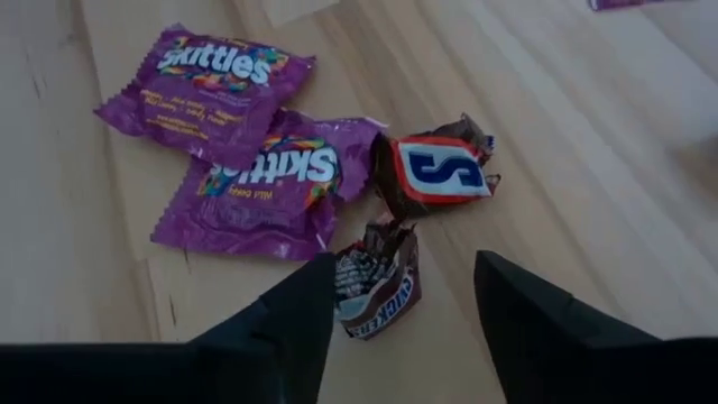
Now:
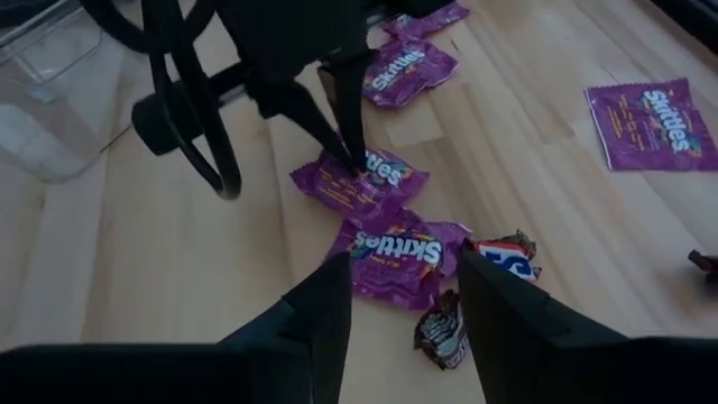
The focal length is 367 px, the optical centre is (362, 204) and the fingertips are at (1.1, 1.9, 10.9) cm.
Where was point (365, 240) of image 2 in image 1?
[223, 167]
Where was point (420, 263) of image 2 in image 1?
[302, 185]
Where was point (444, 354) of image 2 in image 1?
[347, 316]
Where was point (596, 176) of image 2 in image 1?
[574, 23]
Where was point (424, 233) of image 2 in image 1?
[309, 139]
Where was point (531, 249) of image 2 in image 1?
[484, 147]
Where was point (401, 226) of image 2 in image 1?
[274, 135]
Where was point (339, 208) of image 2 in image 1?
[184, 142]
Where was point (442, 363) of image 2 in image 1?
[347, 330]
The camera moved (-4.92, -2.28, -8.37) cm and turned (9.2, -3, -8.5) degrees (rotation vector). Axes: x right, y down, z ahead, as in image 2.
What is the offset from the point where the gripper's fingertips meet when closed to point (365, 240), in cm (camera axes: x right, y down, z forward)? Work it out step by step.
In image 1: (223, 167)
Lens distortion: small
With the camera's turn undone = (223, 167) rotated by (-9.2, 3, 8.5) degrees = (248, 208)
Parallax in x = 248 − 365 = -117 px
Pixels from centre = 248 − 362 = -114 px
Depth = (focal length × move right − pixels from centre × move ahead) / parallax = (367 × (-4.92) − (-114) × (-8.37)) / (-117) = (-1805.64 − 954.18) / (-117) = -2759.82 / (-117) = 23.6 cm
Right of the camera = (x − centre x) × depth / focal length = (365 − 362) × 23.6 / 367 = 0.2 cm
Down from the camera = (y − centre y) × depth / focal length = (240 − 204) × 23.6 / 367 = 2.3 cm
From the fingertips = (right, down, depth) − fingertips = (0.2, 2.3, 23.6) − (1.1, 1.9, 10.9) = (-0.9, 0.4, 12.7) cm
Between the fingers? no
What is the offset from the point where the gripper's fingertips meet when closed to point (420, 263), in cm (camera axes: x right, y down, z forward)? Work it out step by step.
In image 1: (302, 185)
Lens distortion: small
With the camera's turn undone = (302, 185) rotated by (-9.2, 3, 8.5) degrees = (320, 237)
Parallax in x = 320 − 420 = -100 px
Pixels from centre = 320 − 362 = -42 px
Depth = (focal length × move right − pixels from centre × move ahead) / parallax = (367 × (-4.92) − (-42) × (-8.37)) / (-100) = (-1805.64 − 351.54) / (-100) = -2157.18 / (-100) = 21.6 cm
Right of the camera = (x − centre x) × depth / focal length = (420 − 362) × 21.6 / 367 = 3.4 cm
Down from the camera = (y − centre y) × depth / focal length = (263 − 204) × 21.6 / 367 = 3.5 cm
From the fingertips = (right, down, depth) − fingertips = (3.4, 3.5, 21.6) − (1.1, 1.9, 10.9) = (2.3, 1.6, 10.7) cm
Between the fingers? no
